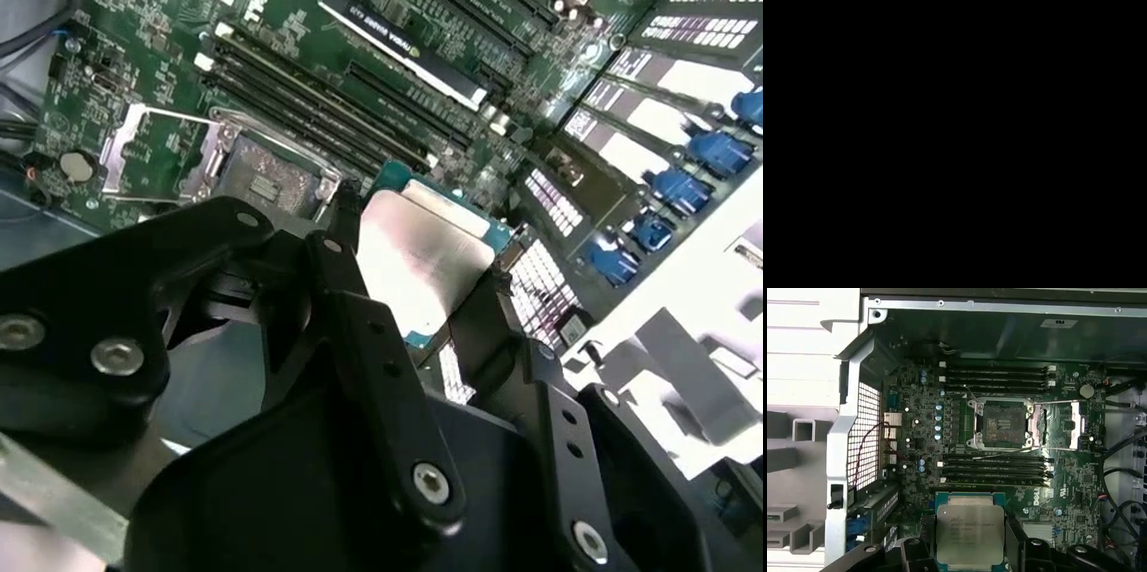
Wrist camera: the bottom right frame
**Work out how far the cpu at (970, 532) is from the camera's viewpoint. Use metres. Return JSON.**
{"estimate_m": 0.151}

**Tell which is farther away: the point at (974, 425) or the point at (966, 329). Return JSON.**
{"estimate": "point at (974, 425)"}

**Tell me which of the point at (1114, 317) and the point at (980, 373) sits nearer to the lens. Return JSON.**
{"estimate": "point at (1114, 317)"}

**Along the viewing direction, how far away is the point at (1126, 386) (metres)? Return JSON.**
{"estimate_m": 0.345}

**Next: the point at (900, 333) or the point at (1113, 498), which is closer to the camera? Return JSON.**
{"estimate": "point at (900, 333)"}

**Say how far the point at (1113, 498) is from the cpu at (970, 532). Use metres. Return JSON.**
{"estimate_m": 0.304}

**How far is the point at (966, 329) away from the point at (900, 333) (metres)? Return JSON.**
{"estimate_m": 0.073}

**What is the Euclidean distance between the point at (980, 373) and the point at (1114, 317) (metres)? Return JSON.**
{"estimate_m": 0.175}

